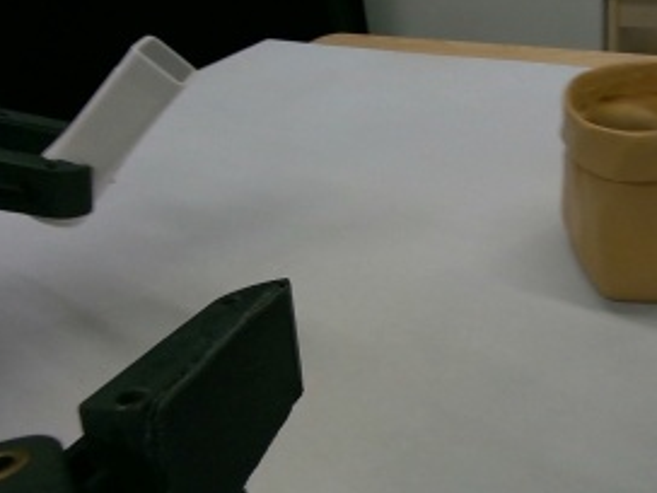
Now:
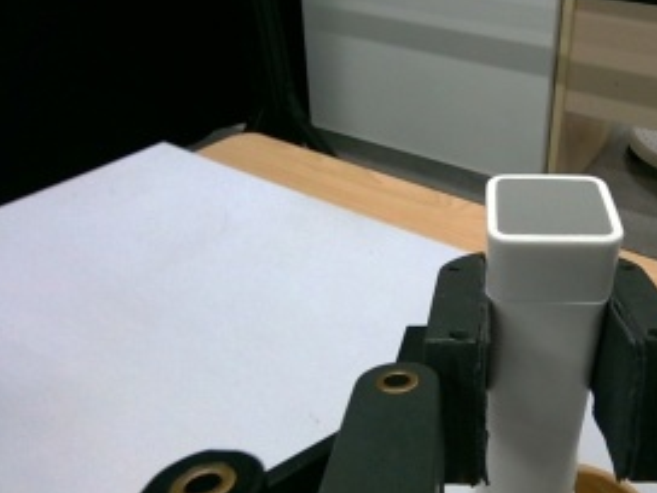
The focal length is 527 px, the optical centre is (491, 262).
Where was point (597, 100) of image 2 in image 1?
[653, 8]
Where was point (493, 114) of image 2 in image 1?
[550, 41]
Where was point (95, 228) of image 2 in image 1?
[231, 89]
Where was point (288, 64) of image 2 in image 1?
[353, 18]
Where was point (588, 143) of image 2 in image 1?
hidden
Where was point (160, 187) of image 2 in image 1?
[274, 63]
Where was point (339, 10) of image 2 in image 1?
out of view
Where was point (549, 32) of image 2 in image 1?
out of view
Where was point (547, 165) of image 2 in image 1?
hidden
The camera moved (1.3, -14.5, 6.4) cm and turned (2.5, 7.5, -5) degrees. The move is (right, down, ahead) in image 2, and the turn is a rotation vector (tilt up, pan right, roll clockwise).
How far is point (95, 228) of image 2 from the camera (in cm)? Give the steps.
Match in image 1: (231, 89)
Lens distortion: small
With the camera's turn undone = (231, 89) rotated by (-2.5, -7.5, 5) degrees = (160, 76)
Shift in y = 76 − 228 = -152 px
Pixels from centre = 76 − 262 = -186 px
Depth = (focal length × move down − pixels from centre × move ahead) / shift = (527 × (-14.5) − (-186) × 6.4) / (-152) = (-7641.5 − (-1190.4)) / (-152) = -6451.1 / (-152) = 42.4 cm
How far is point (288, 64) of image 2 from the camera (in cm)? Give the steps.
Match in image 1: (353, 18)
Lens distortion: small
With the camera's turn undone = (353, 18) rotated by (-2.5, -7.5, 5) degrees = (302, 22)
Shift in y = 22 − 64 = -42 px
Pixels from centre = 22 − 262 = -240 px
Depth = (focal length × move down − pixels from centre × move ahead) / shift = (527 × (-14.5) − (-240) × 6.4) / (-42) = (-7641.5 − (-1536)) / (-42) = -6105.5 / (-42) = 145.4 cm
